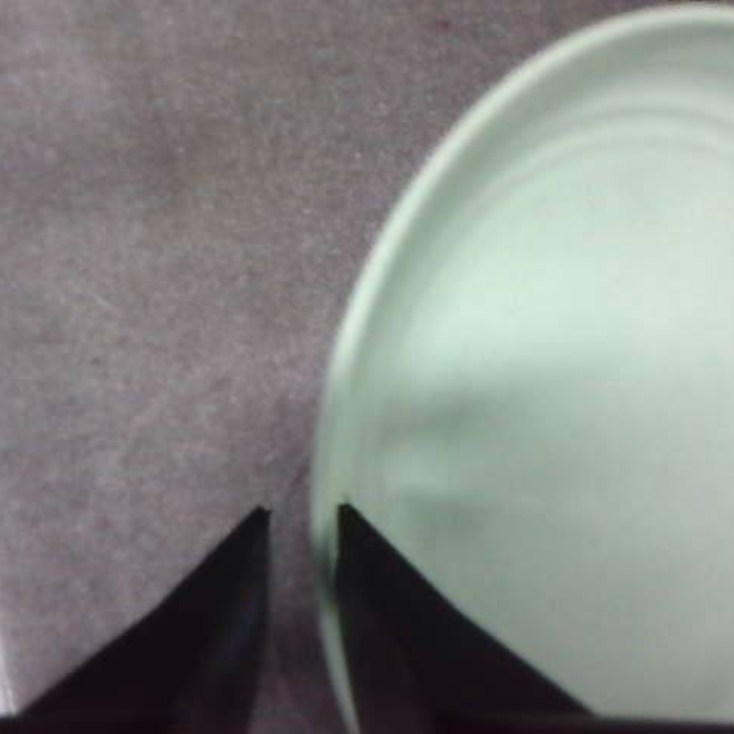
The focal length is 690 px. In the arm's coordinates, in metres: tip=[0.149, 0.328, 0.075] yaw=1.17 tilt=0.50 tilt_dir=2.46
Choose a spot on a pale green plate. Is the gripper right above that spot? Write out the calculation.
Pale green plate: at (549, 419)
Going straight down, the gripper lands at: (297, 522)
Error right in the image ≈ 0.060 m
Error up in the image ≈ 0.021 m
Image right, in the arm's axes = (cos(yaw), sin(yaw)) = (cos(1.17), sin(1.17)) = (0.390, 0.921)
Image up, in the arm's axes = (-sin(yaw), cos(yaw)) = (-0.921, 0.390)
Move = error right × image right + error up × image up = 0.060 × (0.390, 0.921) + 0.021 × (-0.921, 0.390) = (0.004, 0.063) m
New position = tip + move = (0.149, 0.328) + (0.004, 0.063) = (0.153, 0.391) m
Distance to move = √(0.004² + 0.063²) = 0.063 m
Lined up (within 0.02 m)? 0.063 ≥ 0.02, so no
